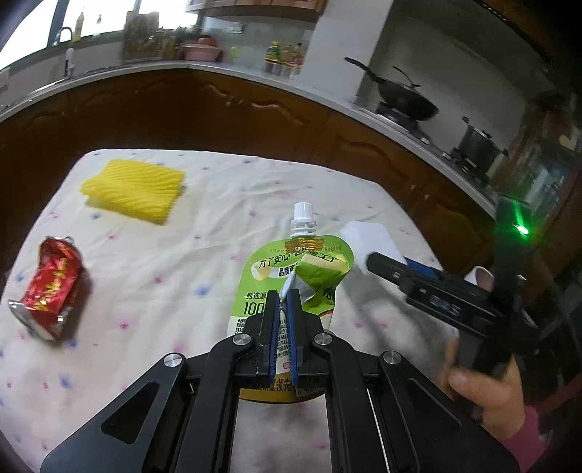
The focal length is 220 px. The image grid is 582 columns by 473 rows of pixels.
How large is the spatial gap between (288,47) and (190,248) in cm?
151.8

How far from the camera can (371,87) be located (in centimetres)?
92.4

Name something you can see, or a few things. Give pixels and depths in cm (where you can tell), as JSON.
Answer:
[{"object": "green spouted drink pouch", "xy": [309, 269], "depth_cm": 13.6}, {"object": "wok", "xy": [404, 102], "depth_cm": 74.9}, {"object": "yellow foam net", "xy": [134, 189]}, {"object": "pink sleeve", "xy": [526, 438]}, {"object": "crushed red can", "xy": [50, 291]}]

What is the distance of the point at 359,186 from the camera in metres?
0.450

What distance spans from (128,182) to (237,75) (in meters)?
0.933

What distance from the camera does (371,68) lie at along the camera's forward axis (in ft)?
2.710

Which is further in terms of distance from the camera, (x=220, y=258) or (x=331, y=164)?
(x=331, y=164)

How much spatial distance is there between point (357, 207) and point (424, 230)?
60.6 centimetres

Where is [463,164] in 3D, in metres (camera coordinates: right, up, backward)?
(0.849, 0.346, -0.737)

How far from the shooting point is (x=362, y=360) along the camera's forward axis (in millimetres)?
70

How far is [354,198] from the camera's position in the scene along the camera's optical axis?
1.333 ft

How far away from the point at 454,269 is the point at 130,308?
109.9 centimetres

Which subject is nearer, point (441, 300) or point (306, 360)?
point (306, 360)

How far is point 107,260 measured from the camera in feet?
0.607

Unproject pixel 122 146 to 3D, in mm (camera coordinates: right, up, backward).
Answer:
(-848, 501, -915)

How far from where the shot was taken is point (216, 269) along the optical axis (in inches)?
8.78

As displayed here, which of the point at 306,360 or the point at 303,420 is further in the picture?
the point at 303,420

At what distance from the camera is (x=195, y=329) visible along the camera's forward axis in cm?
17.2
